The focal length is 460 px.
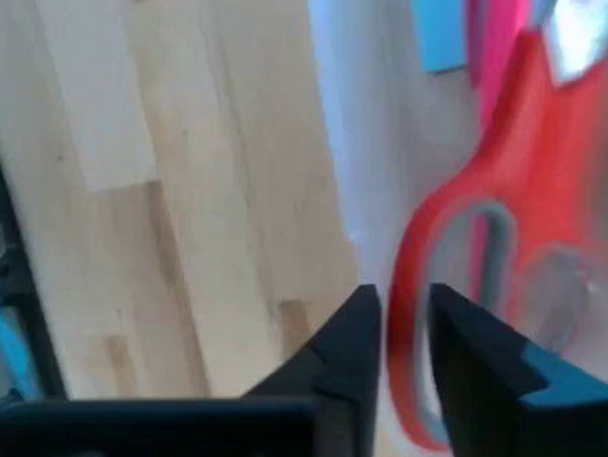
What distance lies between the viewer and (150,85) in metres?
0.19

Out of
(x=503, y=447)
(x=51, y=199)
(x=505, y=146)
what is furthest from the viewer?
(x=51, y=199)

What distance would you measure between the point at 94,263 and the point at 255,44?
12.8cm

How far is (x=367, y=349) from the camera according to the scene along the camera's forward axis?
0.235 feet

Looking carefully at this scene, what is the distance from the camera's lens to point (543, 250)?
12.3cm

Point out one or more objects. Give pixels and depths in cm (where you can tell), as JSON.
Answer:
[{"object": "red-handled scissors", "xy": [526, 209]}, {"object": "pink pen", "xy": [498, 26], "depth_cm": 11.0}]

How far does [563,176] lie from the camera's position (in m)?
0.12

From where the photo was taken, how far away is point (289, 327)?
0.605 feet

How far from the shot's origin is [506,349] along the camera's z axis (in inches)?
2.70

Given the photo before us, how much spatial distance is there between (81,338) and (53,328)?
0.02 meters

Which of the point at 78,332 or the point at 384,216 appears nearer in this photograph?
the point at 384,216

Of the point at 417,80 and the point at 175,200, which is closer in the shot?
the point at 417,80

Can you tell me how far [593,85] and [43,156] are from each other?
0.739ft

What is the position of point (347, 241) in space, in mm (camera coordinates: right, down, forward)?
(16, 5, 166)

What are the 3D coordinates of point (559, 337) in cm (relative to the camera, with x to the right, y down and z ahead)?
(7.8, 3.3, 13.3)

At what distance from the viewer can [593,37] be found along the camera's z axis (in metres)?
0.10

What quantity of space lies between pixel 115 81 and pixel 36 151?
6.1cm

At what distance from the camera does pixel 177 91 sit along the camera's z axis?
184 millimetres
